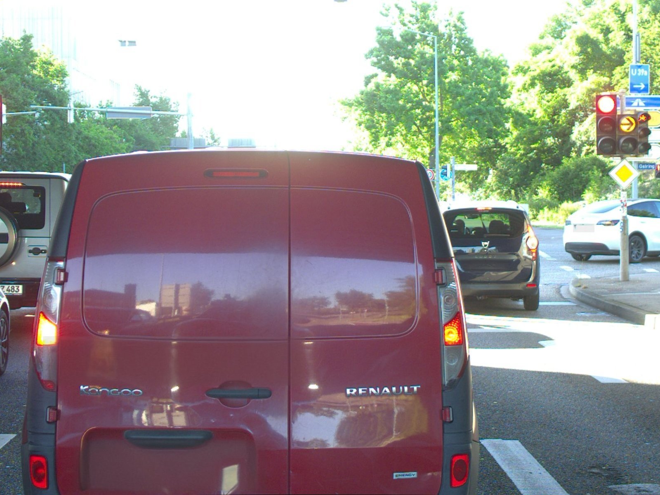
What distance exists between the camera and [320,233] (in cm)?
509

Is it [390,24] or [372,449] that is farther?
[390,24]

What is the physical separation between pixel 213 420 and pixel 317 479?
0.43 meters

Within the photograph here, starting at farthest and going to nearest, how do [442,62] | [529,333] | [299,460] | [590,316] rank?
1. [442,62]
2. [590,316]
3. [529,333]
4. [299,460]

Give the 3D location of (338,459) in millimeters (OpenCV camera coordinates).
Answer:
(30, 756, 5068)

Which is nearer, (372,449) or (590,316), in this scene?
(372,449)

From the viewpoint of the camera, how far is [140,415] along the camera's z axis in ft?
16.7

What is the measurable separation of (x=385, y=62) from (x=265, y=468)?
69.7 metres

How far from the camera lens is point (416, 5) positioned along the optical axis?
7535 centimetres

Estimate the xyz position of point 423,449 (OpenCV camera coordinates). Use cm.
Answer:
(34, 72, 512)

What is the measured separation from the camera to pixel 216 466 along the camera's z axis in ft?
16.4

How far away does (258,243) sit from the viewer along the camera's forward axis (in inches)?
201

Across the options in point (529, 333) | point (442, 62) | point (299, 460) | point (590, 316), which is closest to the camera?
point (299, 460)

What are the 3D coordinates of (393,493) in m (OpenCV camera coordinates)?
(0.23, 0.87, 5.08)

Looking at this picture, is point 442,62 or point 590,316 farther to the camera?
point 442,62

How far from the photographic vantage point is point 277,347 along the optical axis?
198 inches

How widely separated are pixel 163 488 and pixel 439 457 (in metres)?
1.01

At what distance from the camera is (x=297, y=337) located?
5049 millimetres

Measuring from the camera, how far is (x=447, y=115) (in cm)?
7342

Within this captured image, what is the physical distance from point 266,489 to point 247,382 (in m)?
0.39

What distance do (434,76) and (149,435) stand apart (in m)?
68.8

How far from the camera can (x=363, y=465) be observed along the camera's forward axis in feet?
16.7

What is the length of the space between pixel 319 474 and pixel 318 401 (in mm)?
262
